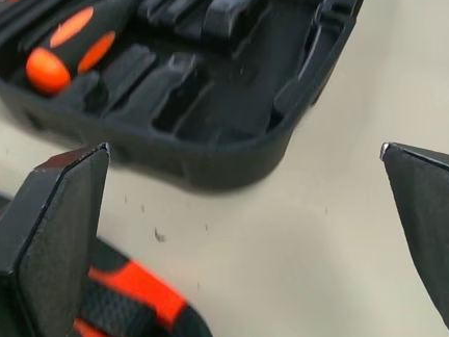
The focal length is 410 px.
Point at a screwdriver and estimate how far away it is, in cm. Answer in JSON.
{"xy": [83, 39], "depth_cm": 19.0}
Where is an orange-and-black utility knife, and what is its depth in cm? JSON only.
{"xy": [134, 321], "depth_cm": 10.9}
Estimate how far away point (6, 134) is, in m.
0.175
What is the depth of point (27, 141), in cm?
17.2
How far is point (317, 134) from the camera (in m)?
0.174
